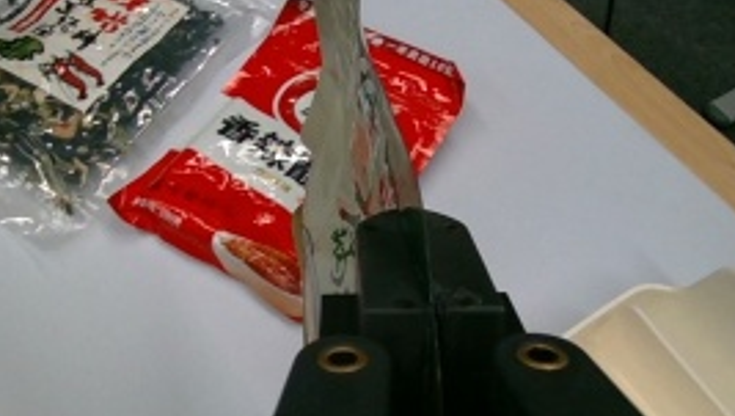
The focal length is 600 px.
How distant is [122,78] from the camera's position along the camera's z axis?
0.402 metres

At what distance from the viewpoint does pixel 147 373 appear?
1.061 feet

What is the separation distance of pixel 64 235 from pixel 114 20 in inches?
6.52

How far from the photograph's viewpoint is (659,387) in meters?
0.327

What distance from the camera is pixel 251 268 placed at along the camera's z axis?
34.4 cm

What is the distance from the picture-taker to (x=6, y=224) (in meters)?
0.358

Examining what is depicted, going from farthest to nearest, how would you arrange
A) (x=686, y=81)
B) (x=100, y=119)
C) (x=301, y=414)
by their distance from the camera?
(x=686, y=81), (x=100, y=119), (x=301, y=414)

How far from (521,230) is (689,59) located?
139.1 cm

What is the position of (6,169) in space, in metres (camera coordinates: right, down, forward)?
(-0.223, -0.024, 0.365)

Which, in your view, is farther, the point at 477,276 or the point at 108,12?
the point at 108,12

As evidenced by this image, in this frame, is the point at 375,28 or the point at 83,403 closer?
the point at 83,403

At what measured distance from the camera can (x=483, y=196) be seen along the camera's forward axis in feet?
1.350

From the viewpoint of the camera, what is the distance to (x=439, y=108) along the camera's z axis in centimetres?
41.7

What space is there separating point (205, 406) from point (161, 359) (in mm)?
37

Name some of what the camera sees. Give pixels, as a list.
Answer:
- packet (345,136)

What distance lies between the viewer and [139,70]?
0.409 meters

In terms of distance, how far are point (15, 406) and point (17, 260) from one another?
3.41 inches

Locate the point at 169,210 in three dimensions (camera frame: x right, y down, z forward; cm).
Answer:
(-11.9, 0.2, 35.6)
